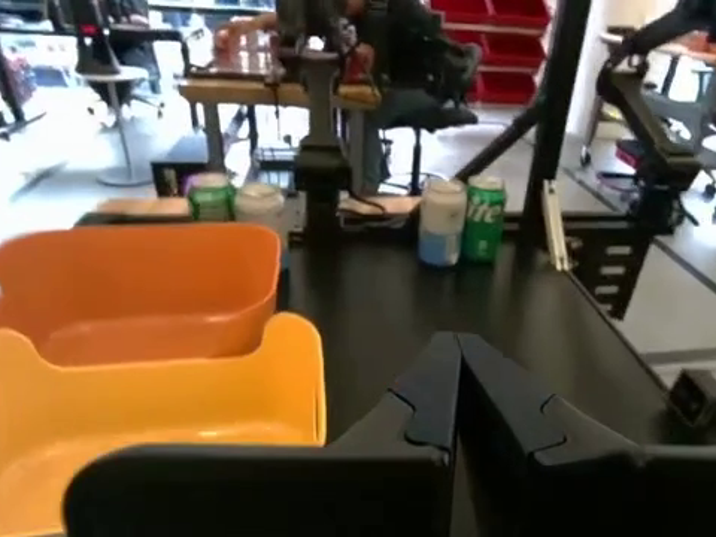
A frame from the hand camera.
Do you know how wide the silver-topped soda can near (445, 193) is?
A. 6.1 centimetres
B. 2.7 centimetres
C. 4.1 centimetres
A
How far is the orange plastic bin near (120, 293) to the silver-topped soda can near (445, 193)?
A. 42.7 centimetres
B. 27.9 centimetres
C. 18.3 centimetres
A
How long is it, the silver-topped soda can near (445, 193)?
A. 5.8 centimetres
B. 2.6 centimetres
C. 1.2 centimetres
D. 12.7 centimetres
D
